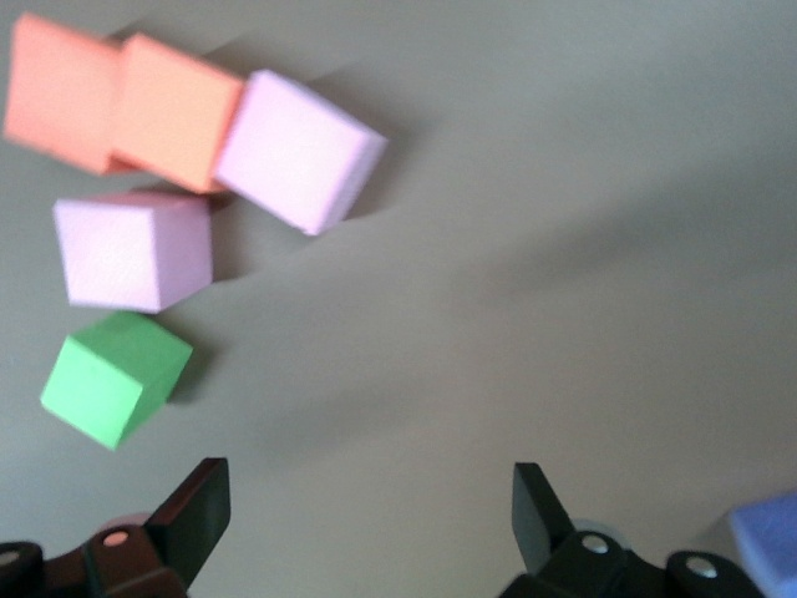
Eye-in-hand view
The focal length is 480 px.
Which of the pink block at column 133, row 248 or the blue block at column 765, row 526 sits with a smaller gap to the image's lower border?
the blue block

From the camera's view, to which side is the gripper displaced from the pink block at column 133, row 248, left or right?
right

If this photo were flipped left to right, would the pink block at column 133, row 248 appear to the left or right of the blue block at column 765, row 526?
right

To approach the blue block at column 765, row 526 from its side facing away from the gripper, should you come in from the right or left, in the camera's view?
right

